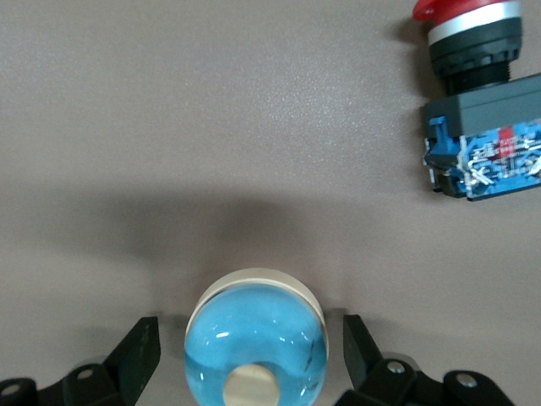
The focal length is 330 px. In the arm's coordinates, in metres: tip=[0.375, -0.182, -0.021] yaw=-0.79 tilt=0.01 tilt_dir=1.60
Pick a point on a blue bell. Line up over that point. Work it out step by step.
Blue bell: pixel (256, 333)
Where the gripper would land: (250, 323)
Offset right in the picture: about 0.005 m
Offset up in the picture: about 0.016 m (measured in the arm's xy plane; from this camera angle, the point appears below the landing spot)
Picture right, in the arm's axes = (cos(yaw), sin(yaw)) = (cos(-0.79), sin(-0.79)) = (0.704, -0.710)
Picture up, in the arm's axes = (-sin(yaw), cos(yaw)) = (0.710, 0.704)
Move = offset right * picture right + offset up * picture up = 0.005 * (0.704, -0.710) + 0.016 * (0.710, 0.704) = (0.015, 0.008) m
New position = tip + move = (0.375, -0.182) + (0.015, 0.008) = (0.390, -0.174) m
Length of the move = sqrt(0.015^2 + 0.008^2) = 0.017 m
Lined up already (within 0.02 m)? 0.017 < 0.02, so yes
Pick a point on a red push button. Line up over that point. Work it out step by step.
Red push button: pixel (482, 109)
Where the gripper would land: (250, 323)
Offset right in the picture: about 0.085 m
Offset up in the picture: about 0.097 m
Picture right, in the arm's axes = (cos(yaw), sin(yaw)) = (cos(-0.79), sin(-0.79)) = (0.704, -0.710)
Picture up, in the arm's axes = (-sin(yaw), cos(yaw)) = (0.710, 0.704)
Move = offset right * picture right + offset up * picture up = 0.085 * (0.704, -0.710) + 0.097 * (0.710, 0.704) = (0.129, 0.008) m
New position = tip + move = (0.375, -0.182) + (0.129, 0.008) = (0.504, -0.174) m
Length of the move = sqrt(0.129^2 + 0.008^2) = 0.129 m
Lined up already (within 0.02 m)? 0.129 >= 0.02, so no
